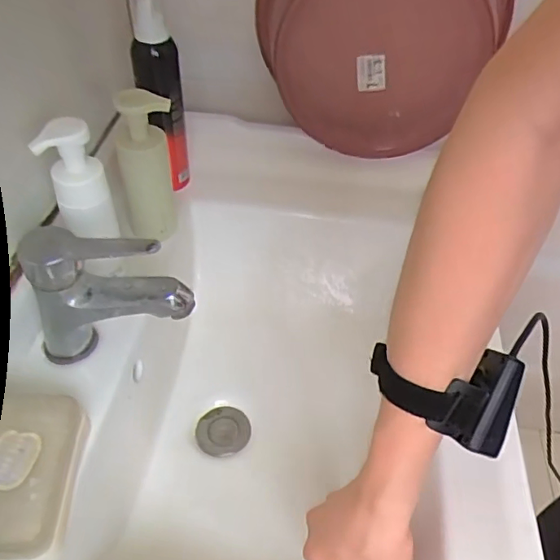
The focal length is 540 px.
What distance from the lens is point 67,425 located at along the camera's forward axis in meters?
0.410

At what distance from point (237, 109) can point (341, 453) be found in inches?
21.21

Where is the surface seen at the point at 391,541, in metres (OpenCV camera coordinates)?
(0.075, 0.175, 0.359)

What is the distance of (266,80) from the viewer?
0.761 metres

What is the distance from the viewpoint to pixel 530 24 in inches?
10.26

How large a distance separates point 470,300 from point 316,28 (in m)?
0.430

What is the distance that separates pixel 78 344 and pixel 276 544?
25.5 cm

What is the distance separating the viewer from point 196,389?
0.637 m

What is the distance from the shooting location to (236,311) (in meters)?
0.665

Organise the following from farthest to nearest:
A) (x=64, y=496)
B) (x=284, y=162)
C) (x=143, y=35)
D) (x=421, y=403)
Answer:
(x=284, y=162)
(x=143, y=35)
(x=64, y=496)
(x=421, y=403)

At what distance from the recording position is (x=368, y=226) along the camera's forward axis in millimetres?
668

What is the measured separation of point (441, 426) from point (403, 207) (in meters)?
0.443

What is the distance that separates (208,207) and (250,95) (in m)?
0.236

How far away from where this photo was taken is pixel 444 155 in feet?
0.936

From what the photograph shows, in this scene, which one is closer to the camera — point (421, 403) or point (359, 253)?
point (421, 403)

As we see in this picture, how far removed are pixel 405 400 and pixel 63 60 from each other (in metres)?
0.518

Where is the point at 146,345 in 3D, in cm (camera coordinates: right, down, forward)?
(-15.9, 7.8, 63.7)

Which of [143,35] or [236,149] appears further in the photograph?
[236,149]

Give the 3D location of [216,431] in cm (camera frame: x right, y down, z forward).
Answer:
(-7.1, 16.9, 59.7)

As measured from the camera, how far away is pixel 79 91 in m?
0.622

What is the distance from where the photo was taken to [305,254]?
0.672 meters

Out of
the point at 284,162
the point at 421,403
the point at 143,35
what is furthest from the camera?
the point at 284,162

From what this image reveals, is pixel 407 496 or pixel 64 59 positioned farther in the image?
pixel 64 59
